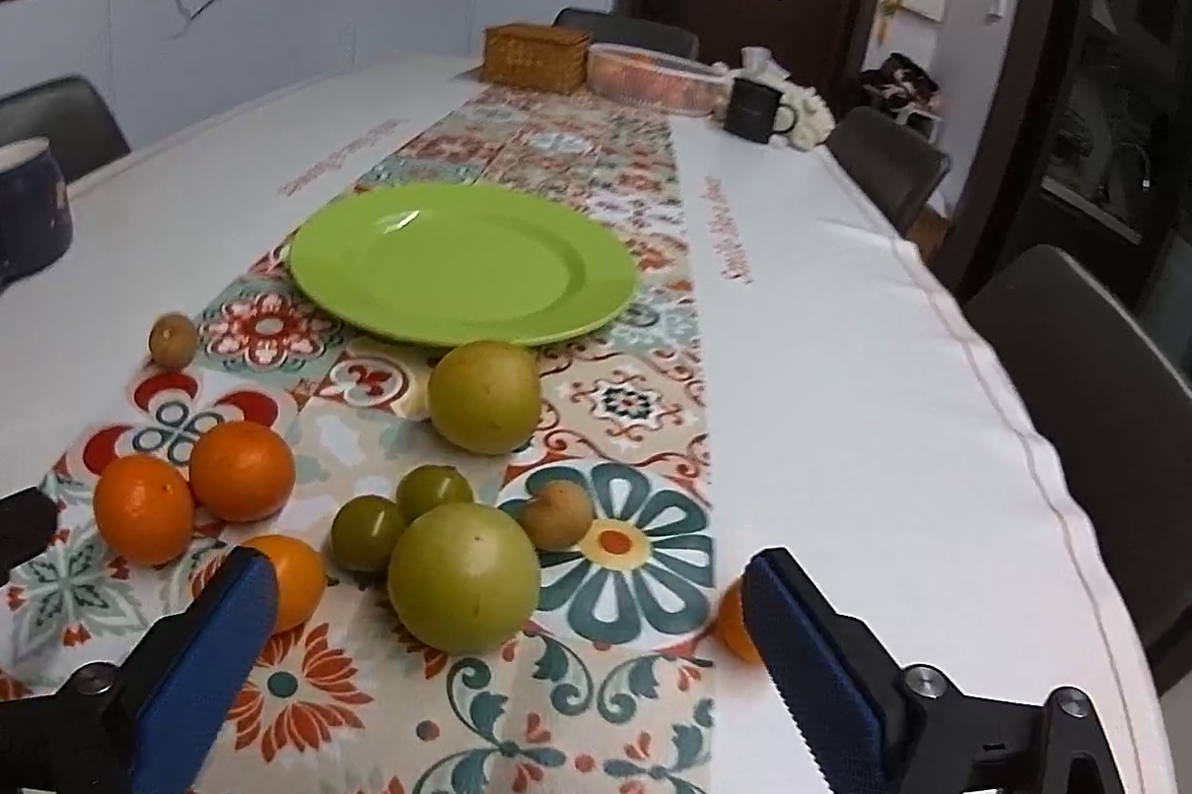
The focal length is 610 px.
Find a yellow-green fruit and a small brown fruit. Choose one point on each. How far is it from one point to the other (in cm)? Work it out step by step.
Yellow-green fruit: at (484, 396), depth ≈ 23.9 cm
Small brown fruit: at (558, 514), depth ≈ 21.7 cm
Difference across the image ≈ 5.1 cm
Depth difference = 23.9 - 21.7 = 2.2 cm
Straight-line distance = sqrt(difference across the image^2 + depth difference^2) = sqrt(5.1^2 + 2.2^2) = 5.6 cm
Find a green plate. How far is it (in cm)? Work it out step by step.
Position in the image: (462, 263)
Opposite edges: (285, 265), (637, 265)
Apparent size = 637 - 285 = 352 px
Physical size ≈ 22.0 cm
Distance = focal length * physical size / apparent size = 610 * 22.0 / 352 = 38.1 cm
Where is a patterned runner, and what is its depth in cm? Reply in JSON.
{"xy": [502, 694], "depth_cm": 18.0}
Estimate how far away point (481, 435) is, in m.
0.243
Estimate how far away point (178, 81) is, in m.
1.137
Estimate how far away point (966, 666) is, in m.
0.190
